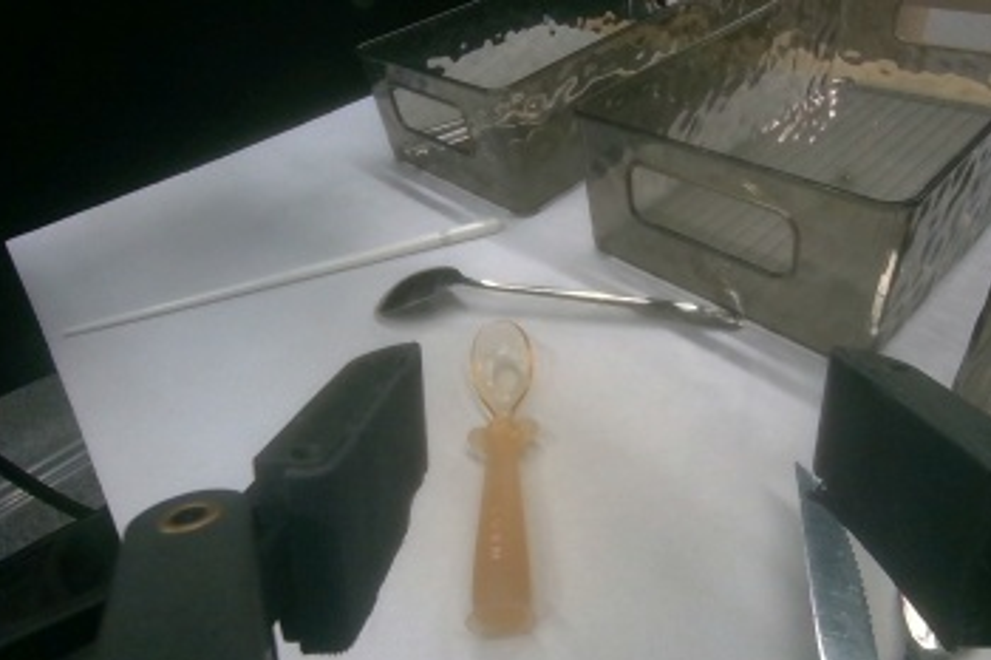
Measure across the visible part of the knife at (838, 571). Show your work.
True size ≈ 1.3 cm
Edges: (812, 576), (856, 568)
Size in pixels = √((856 − 812)² + (576 − 568)²) = 45 px
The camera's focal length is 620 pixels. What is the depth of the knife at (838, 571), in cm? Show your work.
Depth = focal length × true size / size in pixels = 620 × 1.3 / 45 = 17.9 cm
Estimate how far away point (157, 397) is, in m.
0.291
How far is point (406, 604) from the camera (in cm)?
20.0
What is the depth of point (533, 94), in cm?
32.3
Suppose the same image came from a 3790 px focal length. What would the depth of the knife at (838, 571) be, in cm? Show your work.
Depth = focal length × true size / size in pixels = 3790 × 1.3 / 45 = 109.5 cm
